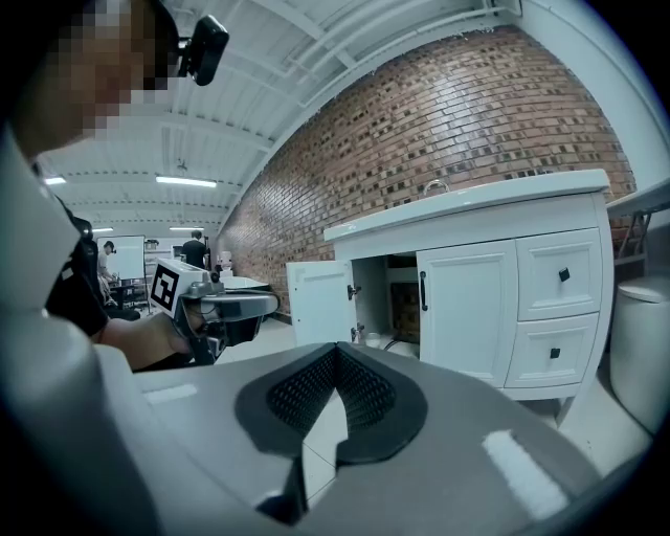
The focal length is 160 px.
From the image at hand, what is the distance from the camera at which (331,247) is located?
1.339 m

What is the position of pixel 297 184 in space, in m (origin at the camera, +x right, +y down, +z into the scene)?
(-0.435, -0.916, 1.638)

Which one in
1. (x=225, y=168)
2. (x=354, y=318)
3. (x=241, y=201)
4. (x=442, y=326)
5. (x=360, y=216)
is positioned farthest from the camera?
(x=241, y=201)

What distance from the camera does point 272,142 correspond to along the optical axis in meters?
2.157

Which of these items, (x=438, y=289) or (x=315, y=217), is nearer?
(x=438, y=289)

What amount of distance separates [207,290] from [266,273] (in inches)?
88.82

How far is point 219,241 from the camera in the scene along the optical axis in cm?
451.8

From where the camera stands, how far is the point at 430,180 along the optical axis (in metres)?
0.774

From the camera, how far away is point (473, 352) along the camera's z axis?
348 mm

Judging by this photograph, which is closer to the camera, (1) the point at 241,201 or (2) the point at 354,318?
(2) the point at 354,318

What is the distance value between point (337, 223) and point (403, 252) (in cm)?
85.3

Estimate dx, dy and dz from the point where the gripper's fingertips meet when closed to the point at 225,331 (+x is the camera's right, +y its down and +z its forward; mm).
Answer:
(-169, 50, 104)

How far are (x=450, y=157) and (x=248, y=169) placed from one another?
3.513 m

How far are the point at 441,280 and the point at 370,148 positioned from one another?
1.099 meters

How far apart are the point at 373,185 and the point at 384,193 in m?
0.115

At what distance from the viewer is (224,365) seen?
0.064m

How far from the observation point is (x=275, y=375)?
6.5 centimetres

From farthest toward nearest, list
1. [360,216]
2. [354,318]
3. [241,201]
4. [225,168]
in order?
[241,201] → [225,168] → [360,216] → [354,318]

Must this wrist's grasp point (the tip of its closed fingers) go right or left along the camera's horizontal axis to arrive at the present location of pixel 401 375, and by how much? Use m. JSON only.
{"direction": "right", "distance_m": 0.039}

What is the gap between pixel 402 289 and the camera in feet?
3.048

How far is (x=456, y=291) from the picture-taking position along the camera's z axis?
392 millimetres

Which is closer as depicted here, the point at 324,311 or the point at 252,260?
the point at 324,311

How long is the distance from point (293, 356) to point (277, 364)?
0.042ft

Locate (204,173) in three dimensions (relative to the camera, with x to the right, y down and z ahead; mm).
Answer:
(-2756, -1945, 2451)

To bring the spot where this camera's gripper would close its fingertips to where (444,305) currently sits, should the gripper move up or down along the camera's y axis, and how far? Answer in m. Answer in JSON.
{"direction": "down", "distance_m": 0.064}

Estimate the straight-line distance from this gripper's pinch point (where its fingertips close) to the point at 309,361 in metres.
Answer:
0.026

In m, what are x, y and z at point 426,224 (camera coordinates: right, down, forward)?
(0.278, -0.129, 0.443)
